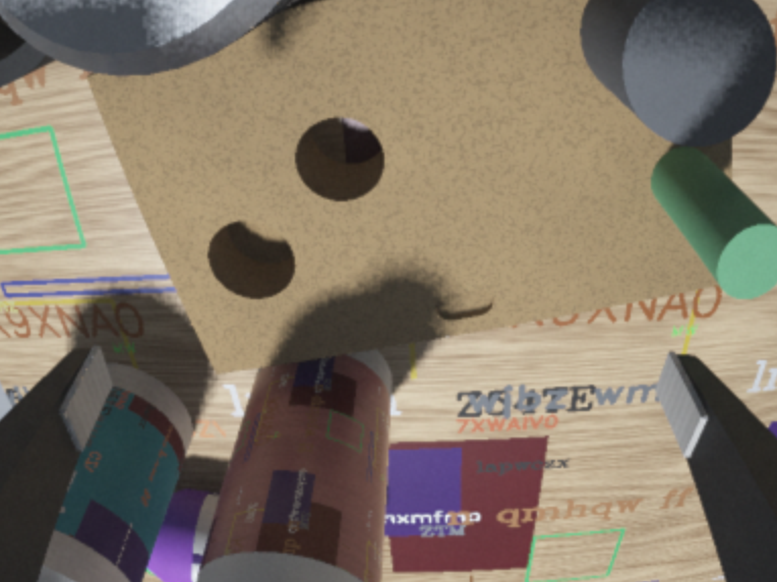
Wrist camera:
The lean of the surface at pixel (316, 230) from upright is 90°.
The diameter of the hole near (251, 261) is 30 mm.
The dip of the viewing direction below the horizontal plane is 57°.
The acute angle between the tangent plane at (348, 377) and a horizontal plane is 90°.
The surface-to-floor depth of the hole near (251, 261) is 24 mm.
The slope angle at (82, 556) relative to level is 90°.
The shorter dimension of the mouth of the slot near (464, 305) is 11 mm.
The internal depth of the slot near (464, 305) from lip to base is 3 mm.
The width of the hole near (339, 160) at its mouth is 27 mm.
